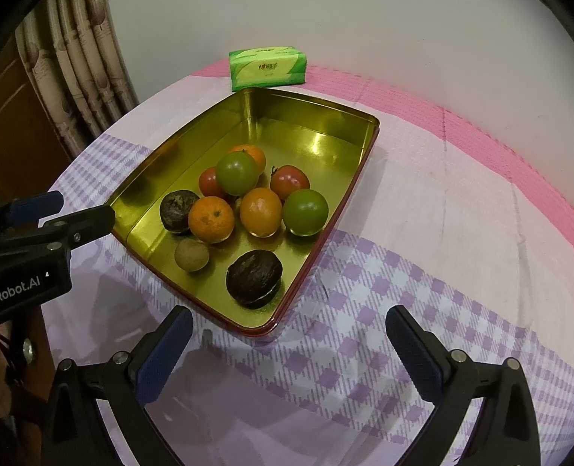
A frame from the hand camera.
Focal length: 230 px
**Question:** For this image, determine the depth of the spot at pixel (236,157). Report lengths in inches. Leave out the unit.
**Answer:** 6.8

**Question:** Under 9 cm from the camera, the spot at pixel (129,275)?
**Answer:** No

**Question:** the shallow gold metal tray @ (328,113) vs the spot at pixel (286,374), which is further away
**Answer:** shallow gold metal tray @ (328,113)

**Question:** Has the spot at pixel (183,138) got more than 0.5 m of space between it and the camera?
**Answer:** No

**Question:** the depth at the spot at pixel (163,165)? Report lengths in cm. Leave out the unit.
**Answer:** 20.1

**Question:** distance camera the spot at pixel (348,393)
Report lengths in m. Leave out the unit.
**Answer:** 0.123

